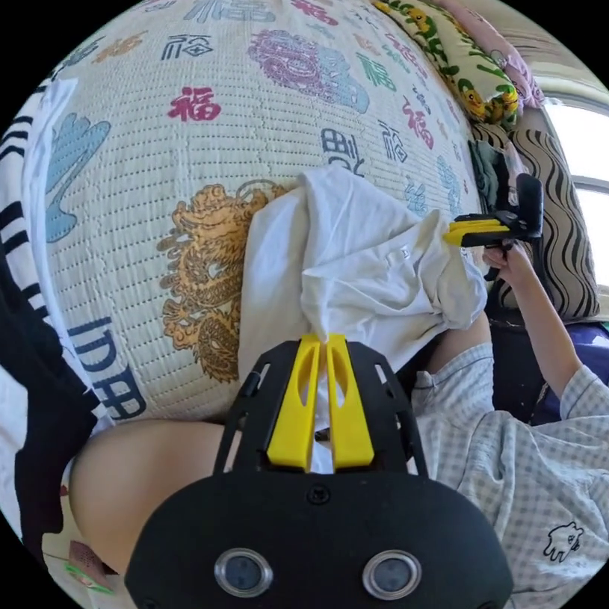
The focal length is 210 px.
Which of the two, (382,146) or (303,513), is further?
(382,146)

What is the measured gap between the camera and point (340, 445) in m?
0.058

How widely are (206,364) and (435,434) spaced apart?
39.5 centimetres

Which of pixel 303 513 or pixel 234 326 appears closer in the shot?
pixel 303 513

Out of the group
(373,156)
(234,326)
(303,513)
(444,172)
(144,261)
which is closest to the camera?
(303,513)

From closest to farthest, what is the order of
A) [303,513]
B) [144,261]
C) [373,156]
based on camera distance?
[303,513], [144,261], [373,156]

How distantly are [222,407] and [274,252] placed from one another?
0.526 feet

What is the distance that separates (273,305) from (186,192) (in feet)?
0.422

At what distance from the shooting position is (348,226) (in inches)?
8.21

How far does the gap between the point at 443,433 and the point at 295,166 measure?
48.4 cm

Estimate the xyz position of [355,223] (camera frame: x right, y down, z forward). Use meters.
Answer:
(0.053, -0.088, 0.212)

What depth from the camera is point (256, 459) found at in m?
0.055

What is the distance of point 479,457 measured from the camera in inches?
8.00

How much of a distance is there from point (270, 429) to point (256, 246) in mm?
148

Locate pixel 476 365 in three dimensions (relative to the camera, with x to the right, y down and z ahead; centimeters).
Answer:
(44.1, 14.5, 40.6)

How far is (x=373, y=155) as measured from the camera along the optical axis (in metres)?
0.265

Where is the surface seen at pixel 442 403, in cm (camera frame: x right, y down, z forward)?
(30.5, 21.5, 36.2)

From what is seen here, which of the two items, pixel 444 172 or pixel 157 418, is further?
pixel 444 172

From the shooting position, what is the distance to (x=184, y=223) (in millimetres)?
156

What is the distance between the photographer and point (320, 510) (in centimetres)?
3.6

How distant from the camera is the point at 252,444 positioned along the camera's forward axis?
0.060m

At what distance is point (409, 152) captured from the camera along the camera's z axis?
0.314m

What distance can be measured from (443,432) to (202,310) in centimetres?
43.7
